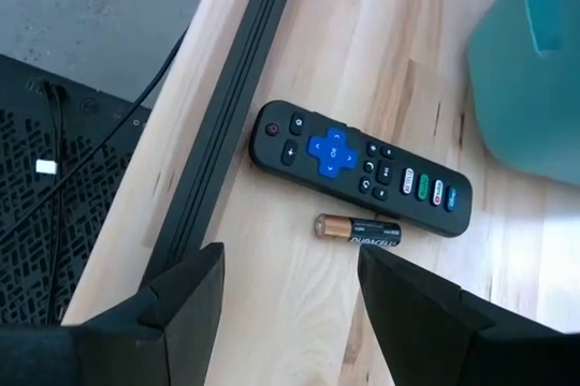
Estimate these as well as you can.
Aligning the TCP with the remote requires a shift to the right.
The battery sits 9.1 cm from the gripper's fingertips.
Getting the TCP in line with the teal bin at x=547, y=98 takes 13.7 cm to the right and 4.3 cm up.
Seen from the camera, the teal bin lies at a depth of 17.7 cm.
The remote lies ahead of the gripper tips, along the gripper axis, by 8.7 cm.
